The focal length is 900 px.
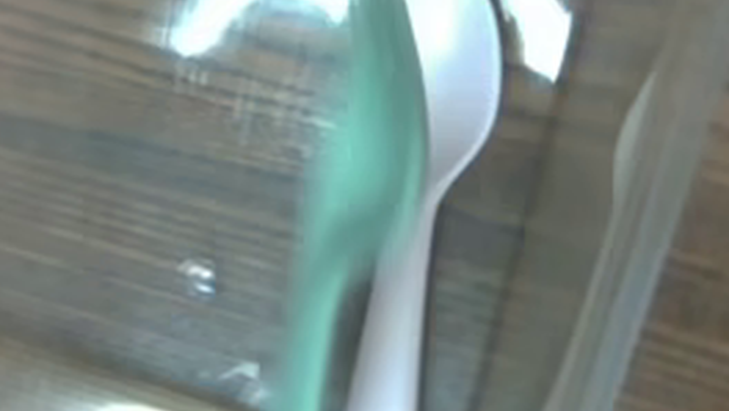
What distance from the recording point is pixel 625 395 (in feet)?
0.776

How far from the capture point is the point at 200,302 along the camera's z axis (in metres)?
0.251

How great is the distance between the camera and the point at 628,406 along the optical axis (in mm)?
237

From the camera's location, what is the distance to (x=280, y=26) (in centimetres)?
23.0

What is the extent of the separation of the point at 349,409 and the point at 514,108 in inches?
3.69

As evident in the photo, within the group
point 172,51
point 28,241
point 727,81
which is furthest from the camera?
point 28,241

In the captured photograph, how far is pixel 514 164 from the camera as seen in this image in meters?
0.228

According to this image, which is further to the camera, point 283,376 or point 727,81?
point 283,376

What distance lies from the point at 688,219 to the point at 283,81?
105 millimetres

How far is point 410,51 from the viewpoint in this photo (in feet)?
0.739

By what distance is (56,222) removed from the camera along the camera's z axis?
0.833 ft

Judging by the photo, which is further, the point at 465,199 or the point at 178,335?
the point at 178,335

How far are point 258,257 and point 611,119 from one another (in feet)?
0.318

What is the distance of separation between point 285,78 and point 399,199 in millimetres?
43

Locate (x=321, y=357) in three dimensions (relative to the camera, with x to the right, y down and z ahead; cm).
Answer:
(-1.3, 4.2, 24.9)

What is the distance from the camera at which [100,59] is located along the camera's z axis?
9.45 inches

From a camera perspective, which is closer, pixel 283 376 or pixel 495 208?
pixel 495 208

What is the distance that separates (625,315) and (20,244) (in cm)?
16.9

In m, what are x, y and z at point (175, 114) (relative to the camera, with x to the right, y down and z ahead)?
(-0.052, -0.025, 0.240)

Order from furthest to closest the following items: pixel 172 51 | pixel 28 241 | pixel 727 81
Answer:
pixel 28 241, pixel 172 51, pixel 727 81

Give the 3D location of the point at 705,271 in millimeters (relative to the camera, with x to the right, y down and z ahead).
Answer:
(81, 16, 226)

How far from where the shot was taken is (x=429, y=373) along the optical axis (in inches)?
9.62
